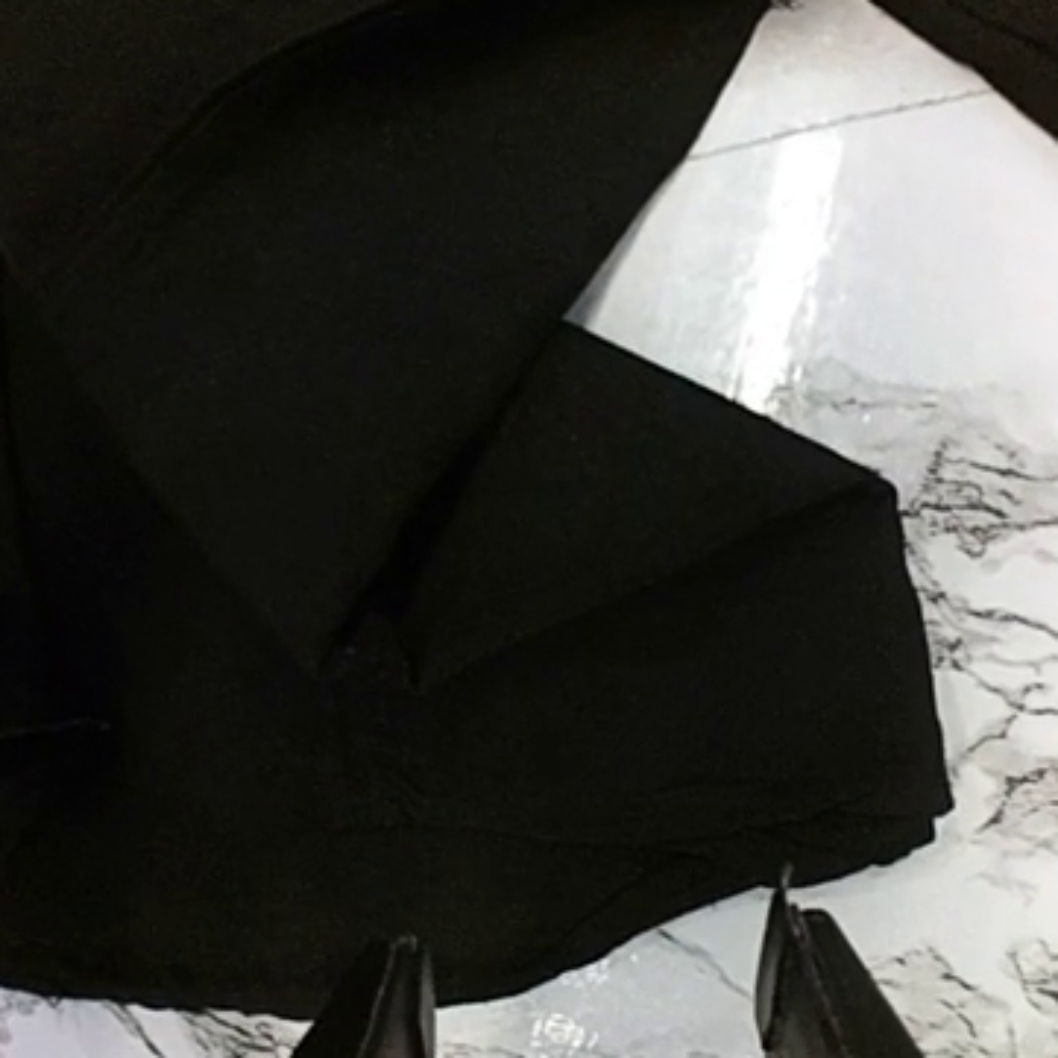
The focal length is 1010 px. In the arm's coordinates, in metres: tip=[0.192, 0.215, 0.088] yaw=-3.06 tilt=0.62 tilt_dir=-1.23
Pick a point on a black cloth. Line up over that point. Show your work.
Black cloth: pixel (241, 101)
Spot straight below the gripper: (644, 837)
Gap right in the image ≈ -0.071 m
Gap up in the image ≈ 0.134 m
Image right, in the arm's axes = (cos(yaw), sin(yaw)) = (cos(-3.06), sin(-3.06)) = (-0.997, -0.082)
Image up, in the arm's axes = (-sin(yaw), cos(yaw)) = (0.082, -0.997)
Move = gap right × image right + gap up × image up = -0.071 × (-0.997, -0.082) + 0.134 × (0.082, -0.997) = (0.082, -0.128) m
Target = tip + move = (0.192, 0.215) + (0.082, -0.128) = (0.274, 0.087) m
Distance to move = √(0.082² + (-0.128)²) = 0.152 m
Lined up before the move (within 0.02 m)? 0.152 ≥ 0.02, so no
